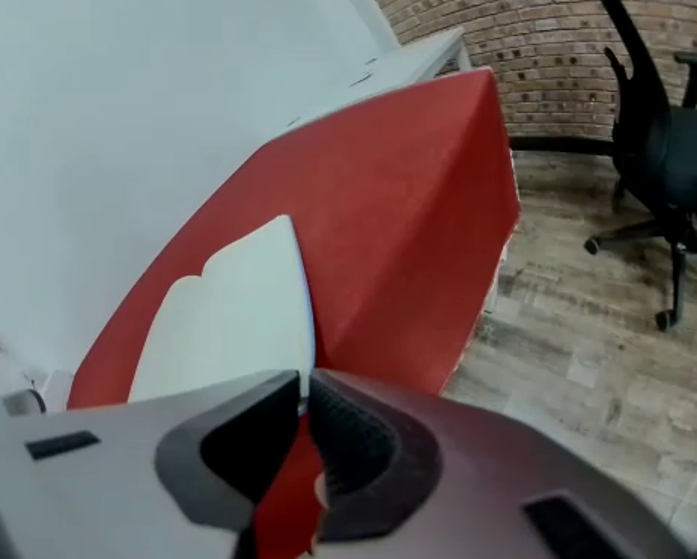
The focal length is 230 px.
How far does the camera sit from the spot at <306, 58> in millimetres? Format: JSON Answer: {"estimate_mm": 773}
The spot at <456, 164> and the notebook at <237, 314>: distance in millimetres? Format: JSON Answer: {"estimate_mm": 235}
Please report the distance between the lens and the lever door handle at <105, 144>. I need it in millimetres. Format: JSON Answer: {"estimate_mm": null}
Tell me how far into the scene the spot at <187, 145> sits, measured from the camera. I need it in millimetres. Format: JSON Answer: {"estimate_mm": 574}
